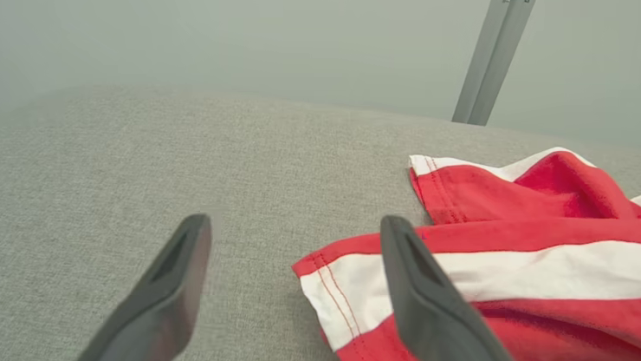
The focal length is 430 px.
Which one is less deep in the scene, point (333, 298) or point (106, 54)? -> point (333, 298)
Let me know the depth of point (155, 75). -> Depth: 27.3 in.
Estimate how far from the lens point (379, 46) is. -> About 25.9 in from the camera.
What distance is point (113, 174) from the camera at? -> Around 11.6 in.
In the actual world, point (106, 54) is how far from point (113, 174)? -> That's roughly 18.7 in.
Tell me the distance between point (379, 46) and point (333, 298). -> It's about 21.1 in.
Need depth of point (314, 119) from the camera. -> 16.7 in, roughly.
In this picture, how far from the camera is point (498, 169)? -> The depth is 13.7 in.
